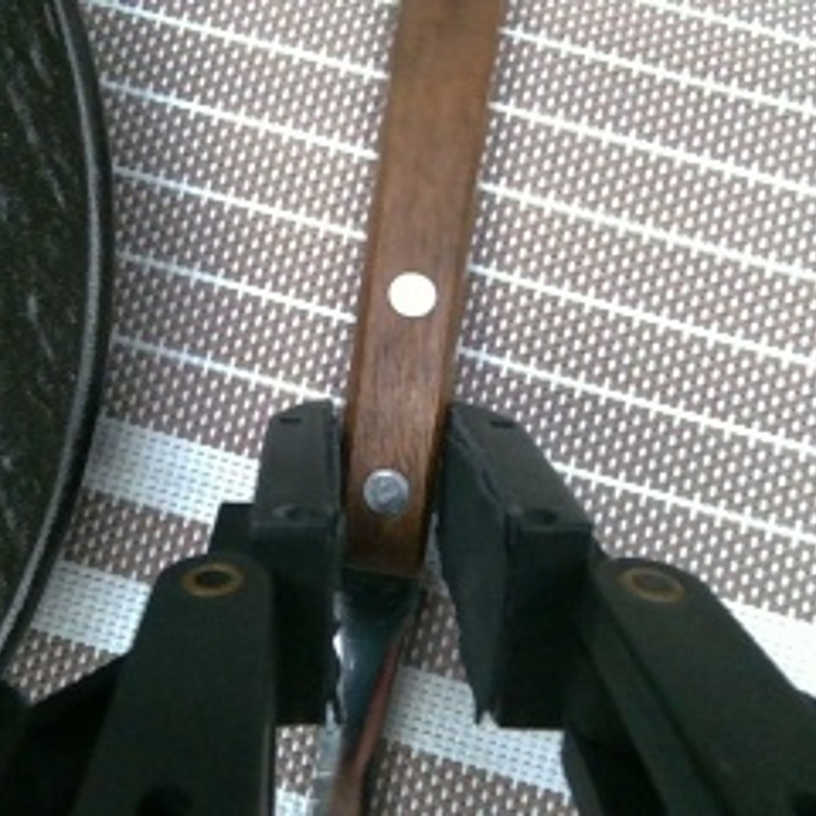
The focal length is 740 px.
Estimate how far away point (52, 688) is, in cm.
11.2
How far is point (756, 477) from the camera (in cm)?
10.9
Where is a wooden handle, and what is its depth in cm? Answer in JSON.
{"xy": [443, 52], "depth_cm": 8.9}
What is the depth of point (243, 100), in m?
0.116
